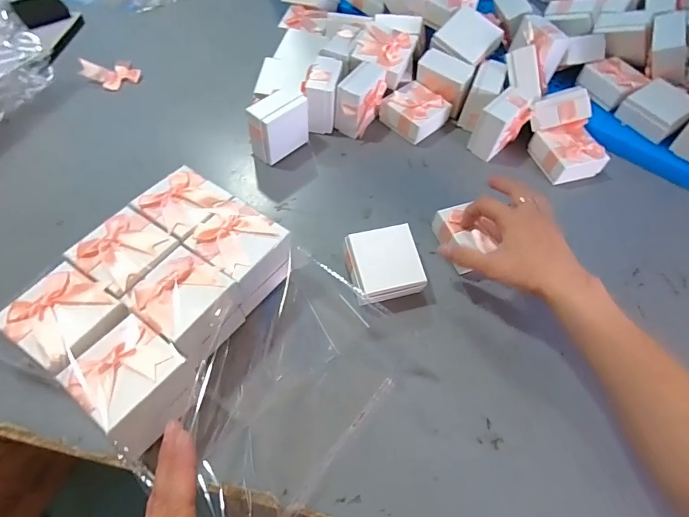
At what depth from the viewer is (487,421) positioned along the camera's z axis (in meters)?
0.406

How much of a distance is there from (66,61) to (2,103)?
0.402 feet

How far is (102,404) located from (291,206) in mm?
298

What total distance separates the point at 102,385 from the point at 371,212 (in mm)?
335

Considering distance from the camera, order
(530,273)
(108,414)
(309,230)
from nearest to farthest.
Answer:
(108,414) < (530,273) < (309,230)

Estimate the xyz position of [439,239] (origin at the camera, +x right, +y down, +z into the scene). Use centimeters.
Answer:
(11.1, -2.2, 50.6)

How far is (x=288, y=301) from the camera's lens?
45.5 centimetres

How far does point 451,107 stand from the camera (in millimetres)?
606

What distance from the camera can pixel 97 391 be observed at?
314 millimetres

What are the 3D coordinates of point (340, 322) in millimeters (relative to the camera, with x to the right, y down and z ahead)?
(-4, 66, 448)

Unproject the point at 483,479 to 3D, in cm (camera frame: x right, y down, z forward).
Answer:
(12.2, 19.5, 38.2)

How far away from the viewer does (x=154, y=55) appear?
0.671 metres

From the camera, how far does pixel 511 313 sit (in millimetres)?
471

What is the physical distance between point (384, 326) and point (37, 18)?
2.371 ft

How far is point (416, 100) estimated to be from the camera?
1.956ft

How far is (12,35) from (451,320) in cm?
65.4

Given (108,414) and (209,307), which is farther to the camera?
(209,307)

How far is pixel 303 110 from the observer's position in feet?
1.785

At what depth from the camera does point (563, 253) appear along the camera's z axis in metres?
0.405

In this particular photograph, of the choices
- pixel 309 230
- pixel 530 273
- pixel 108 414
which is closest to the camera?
pixel 108 414

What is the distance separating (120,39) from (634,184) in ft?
2.607

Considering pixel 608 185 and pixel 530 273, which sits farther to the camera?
pixel 608 185
